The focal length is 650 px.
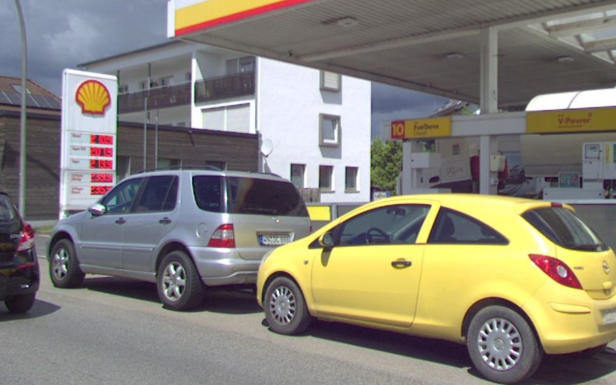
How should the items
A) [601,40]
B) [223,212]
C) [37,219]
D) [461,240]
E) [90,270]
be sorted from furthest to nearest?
[601,40] → [90,270] → [223,212] → [37,219] → [461,240]

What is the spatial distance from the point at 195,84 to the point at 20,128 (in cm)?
1434

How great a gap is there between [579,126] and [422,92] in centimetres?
1070

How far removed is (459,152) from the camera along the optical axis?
16101mm

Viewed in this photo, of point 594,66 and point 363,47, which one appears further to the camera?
point 594,66

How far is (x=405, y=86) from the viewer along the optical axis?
22099 millimetres

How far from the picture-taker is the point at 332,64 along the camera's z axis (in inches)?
749

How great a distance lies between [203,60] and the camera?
114 feet

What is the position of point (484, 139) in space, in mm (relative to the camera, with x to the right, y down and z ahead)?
(3909, -1138, 14082)

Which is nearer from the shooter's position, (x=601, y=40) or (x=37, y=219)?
(x=37, y=219)

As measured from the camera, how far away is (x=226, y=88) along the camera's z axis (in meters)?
32.2

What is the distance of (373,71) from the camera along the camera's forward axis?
2011cm

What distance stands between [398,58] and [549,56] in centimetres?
419

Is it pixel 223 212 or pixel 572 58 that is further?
pixel 572 58

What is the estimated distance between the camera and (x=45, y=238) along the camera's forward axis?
276 inches

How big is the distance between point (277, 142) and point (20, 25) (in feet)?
43.7

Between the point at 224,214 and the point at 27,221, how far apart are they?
2.10 m

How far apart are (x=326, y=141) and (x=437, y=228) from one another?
28.7 meters

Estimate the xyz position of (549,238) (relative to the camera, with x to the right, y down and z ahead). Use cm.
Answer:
(188, 35, 496)

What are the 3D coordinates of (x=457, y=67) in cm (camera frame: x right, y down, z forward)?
(456, -368, 1926)

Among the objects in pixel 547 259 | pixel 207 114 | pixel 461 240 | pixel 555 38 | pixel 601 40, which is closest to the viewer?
pixel 547 259

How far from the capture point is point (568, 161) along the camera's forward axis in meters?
14.4

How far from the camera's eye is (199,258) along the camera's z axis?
7.80 metres
